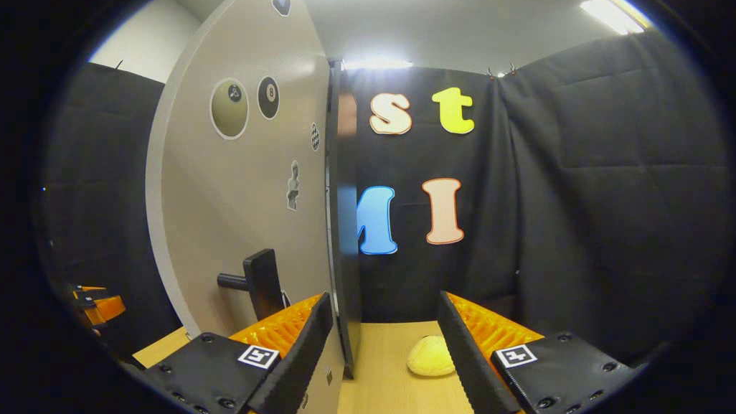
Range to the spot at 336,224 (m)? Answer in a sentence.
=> The spot at 336,224 appears at a camera distance of 0.425 m.
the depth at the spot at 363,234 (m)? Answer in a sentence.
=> The distance between the camera and the spot at 363,234 comes out to 0.894 m.
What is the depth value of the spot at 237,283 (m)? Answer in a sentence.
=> The distance between the camera and the spot at 237,283 comes out to 0.112 m.
